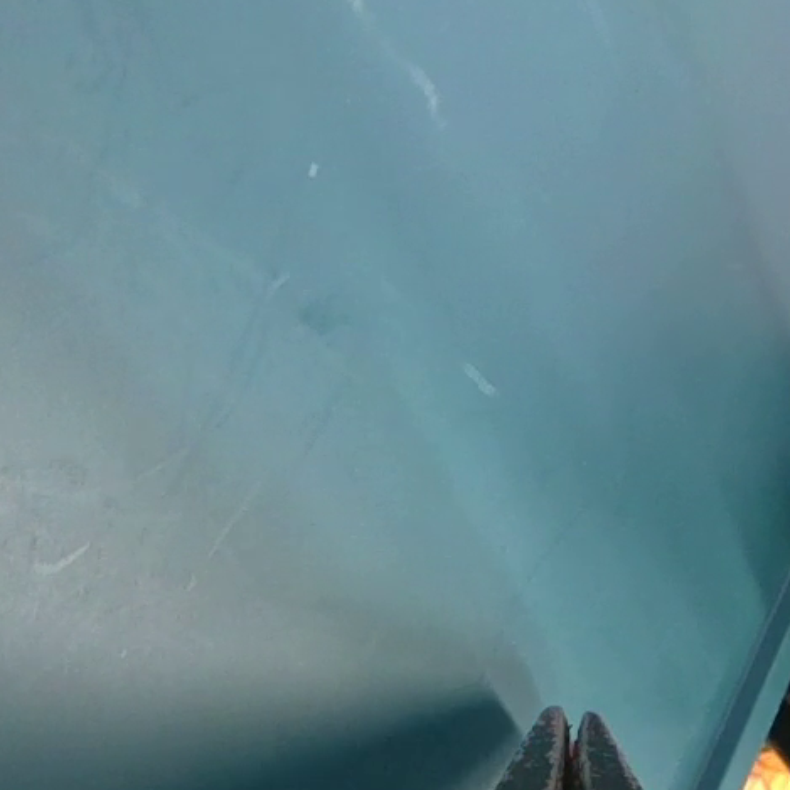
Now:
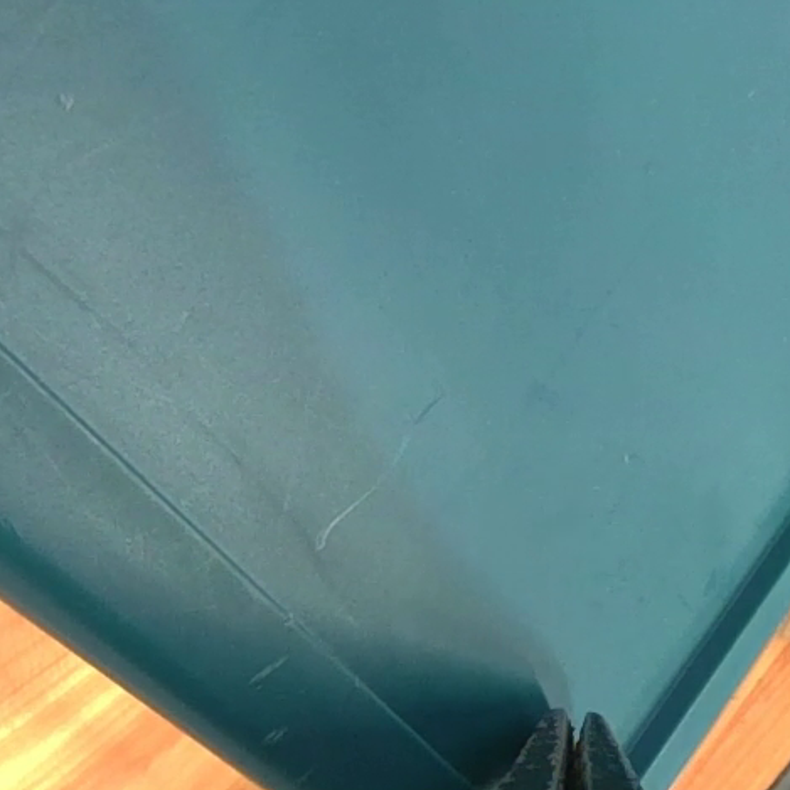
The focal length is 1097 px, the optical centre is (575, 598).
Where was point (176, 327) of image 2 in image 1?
[132, 701]
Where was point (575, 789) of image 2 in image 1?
on the gripper
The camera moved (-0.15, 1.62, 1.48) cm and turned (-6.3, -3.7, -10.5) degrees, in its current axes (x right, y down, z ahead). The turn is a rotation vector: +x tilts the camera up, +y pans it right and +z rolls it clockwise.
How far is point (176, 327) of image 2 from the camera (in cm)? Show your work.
Match in image 1: (132, 701)
Lens distortion: small
With the camera's turn undone = (132, 701) rotated by (6.3, 3.7, 10.5) degrees = (212, 506)
Parallax in y = 506 - 327 = 179 px
Pixels from centre = 506 - 598 = -92 px
Depth = (focal length × move down - pixels from centre × move ahead) / parallax = (1097 × 1.62 - (-92) × 1.48) / 179 = (1777.14 - (-136.16)) / 179 = 1913.3 / 179 = 10.7 cm
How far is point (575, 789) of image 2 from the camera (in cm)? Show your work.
Match in image 1: it moves with the camera, so can't triangulate
Depth ≈ 11.7 cm
